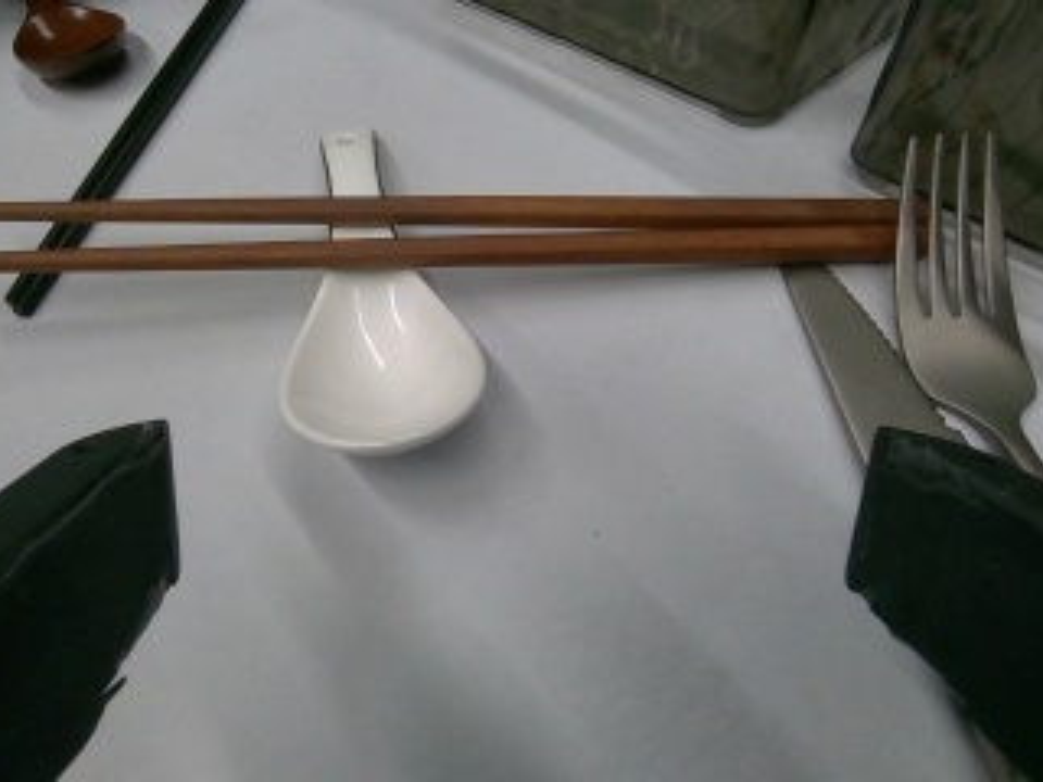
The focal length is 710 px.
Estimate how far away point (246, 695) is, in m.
0.126
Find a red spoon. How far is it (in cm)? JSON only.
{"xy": [66, 40], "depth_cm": 25.8}
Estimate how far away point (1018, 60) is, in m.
0.144
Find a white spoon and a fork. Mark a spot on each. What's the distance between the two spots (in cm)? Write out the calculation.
White spoon: pixel (386, 379), depth: about 15.1 cm
Fork: pixel (956, 307), depth: about 15.3 cm
Difference in the image plane: about 12.5 cm
Depth difference = 15.3 - 15.1 = 0.2 cm
Distance = sqrt(difference in the image plane^2 + depth difference^2) = sqrt(12.5^2 + 0.2^2) = 12.5 cm
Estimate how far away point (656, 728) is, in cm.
11.5
